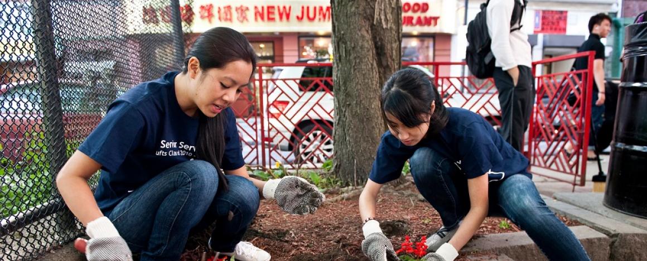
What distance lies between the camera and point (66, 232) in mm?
1817

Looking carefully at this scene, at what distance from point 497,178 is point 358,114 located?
4.54 feet

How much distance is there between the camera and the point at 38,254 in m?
1.68

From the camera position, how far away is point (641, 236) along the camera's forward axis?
2.45m

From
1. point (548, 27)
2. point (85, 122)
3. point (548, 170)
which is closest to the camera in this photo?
point (85, 122)

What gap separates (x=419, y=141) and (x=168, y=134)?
1095 millimetres

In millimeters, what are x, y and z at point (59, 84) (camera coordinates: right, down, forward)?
(-1100, -192, 1750)

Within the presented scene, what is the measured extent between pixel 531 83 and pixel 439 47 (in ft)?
35.7

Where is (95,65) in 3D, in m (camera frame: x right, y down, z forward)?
(-1.14, -0.33, 2.10)

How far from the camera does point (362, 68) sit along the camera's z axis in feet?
10.3

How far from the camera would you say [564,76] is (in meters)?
4.30

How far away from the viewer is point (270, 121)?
4.85 meters

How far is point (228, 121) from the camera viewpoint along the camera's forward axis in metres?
1.97

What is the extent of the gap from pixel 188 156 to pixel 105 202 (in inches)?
14.8

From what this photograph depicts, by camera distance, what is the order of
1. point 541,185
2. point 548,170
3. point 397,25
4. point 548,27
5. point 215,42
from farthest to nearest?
1. point 548,27
2. point 548,170
3. point 541,185
4. point 397,25
5. point 215,42

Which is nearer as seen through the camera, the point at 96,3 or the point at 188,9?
the point at 96,3

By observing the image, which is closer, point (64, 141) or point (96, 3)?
point (64, 141)

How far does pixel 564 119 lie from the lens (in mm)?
4645

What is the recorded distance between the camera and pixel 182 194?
1640mm

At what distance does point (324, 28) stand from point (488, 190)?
39.9ft

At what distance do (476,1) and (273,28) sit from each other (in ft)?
21.7

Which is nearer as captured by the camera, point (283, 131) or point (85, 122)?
point (85, 122)

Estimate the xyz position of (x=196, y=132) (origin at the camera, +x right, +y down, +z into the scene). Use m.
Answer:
(-0.54, 0.01, 1.78)
